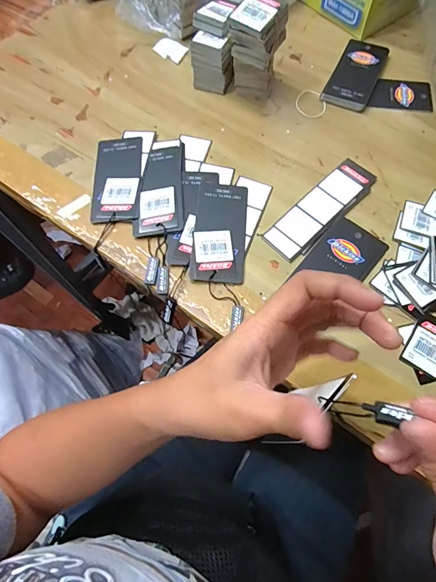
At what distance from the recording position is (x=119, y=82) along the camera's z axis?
44.4 centimetres

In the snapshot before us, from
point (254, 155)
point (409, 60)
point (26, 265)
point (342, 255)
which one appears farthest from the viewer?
point (26, 265)

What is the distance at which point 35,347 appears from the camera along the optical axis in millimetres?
925

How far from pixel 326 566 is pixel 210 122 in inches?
20.38

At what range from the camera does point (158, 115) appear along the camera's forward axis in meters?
0.419

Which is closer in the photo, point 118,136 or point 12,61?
point 118,136

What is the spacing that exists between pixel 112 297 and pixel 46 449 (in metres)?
1.049

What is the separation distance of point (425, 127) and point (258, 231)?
235 millimetres

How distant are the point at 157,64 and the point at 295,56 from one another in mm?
176

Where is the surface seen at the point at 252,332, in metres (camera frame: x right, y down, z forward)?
(0.017, 0.020, 0.175)

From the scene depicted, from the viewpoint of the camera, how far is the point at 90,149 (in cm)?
39.7

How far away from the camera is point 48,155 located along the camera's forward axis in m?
0.396

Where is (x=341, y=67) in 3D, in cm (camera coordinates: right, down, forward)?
(15.0, -27.0, 43.3)

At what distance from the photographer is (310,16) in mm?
485

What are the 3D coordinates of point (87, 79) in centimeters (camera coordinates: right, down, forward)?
(-15.9, -25.9, 44.5)

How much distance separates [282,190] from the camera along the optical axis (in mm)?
368

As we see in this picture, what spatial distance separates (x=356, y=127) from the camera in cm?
40.2

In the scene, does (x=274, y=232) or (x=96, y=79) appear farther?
(x=96, y=79)

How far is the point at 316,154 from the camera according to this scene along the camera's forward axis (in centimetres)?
38.9

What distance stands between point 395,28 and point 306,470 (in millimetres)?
577

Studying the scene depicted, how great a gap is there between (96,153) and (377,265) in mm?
314

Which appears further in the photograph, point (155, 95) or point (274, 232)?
point (155, 95)

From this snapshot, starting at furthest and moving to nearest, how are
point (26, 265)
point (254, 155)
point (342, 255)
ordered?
1. point (26, 265)
2. point (254, 155)
3. point (342, 255)
